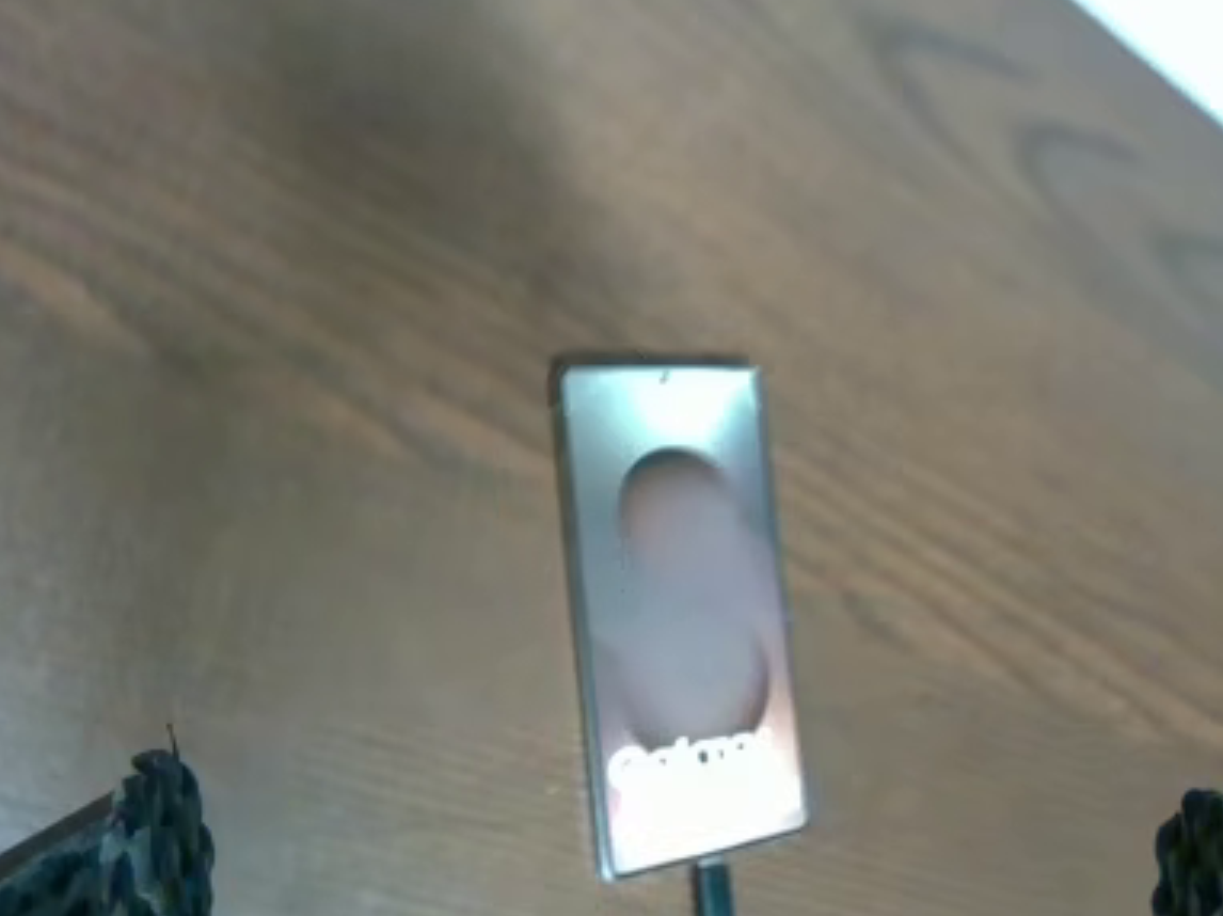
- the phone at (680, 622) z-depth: 342 mm
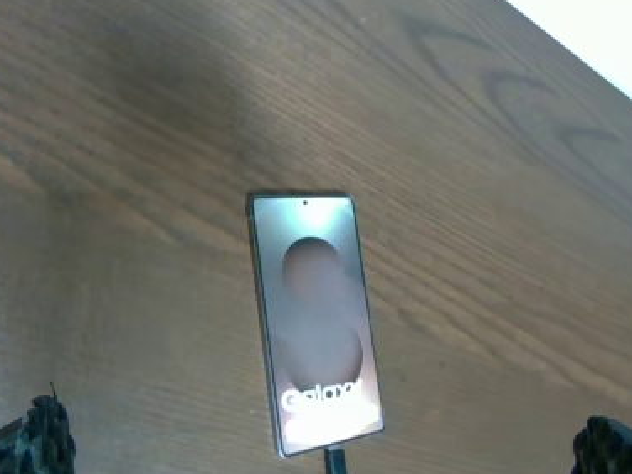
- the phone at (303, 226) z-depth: 360 mm
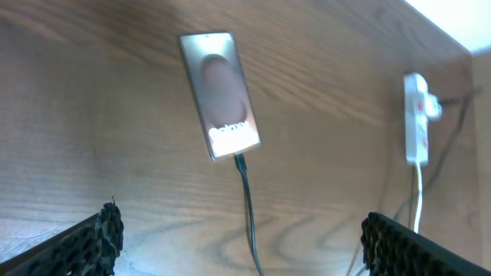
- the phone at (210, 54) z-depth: 326 mm
